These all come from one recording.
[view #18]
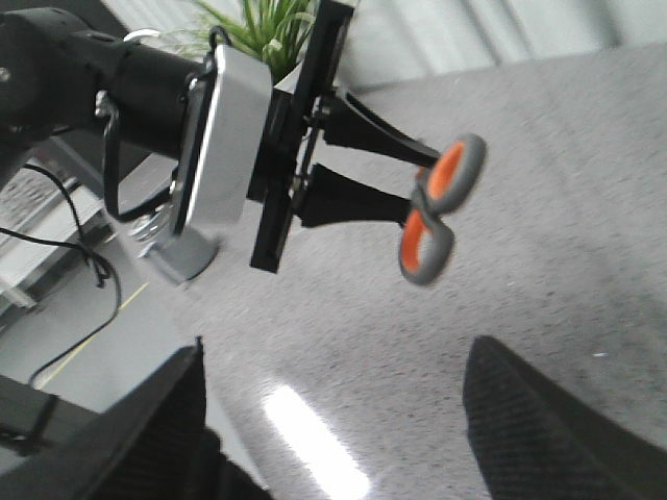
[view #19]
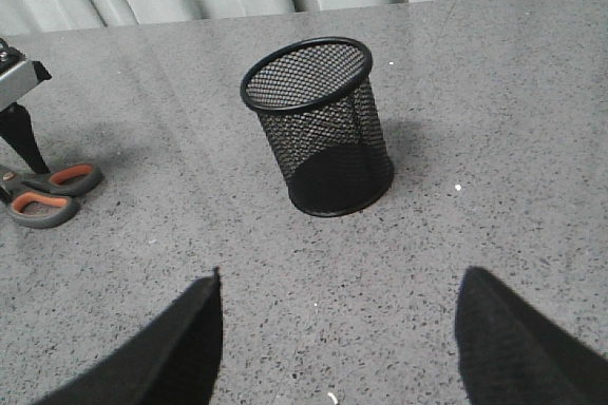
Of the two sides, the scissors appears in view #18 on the right.
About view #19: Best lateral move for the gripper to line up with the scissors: left.
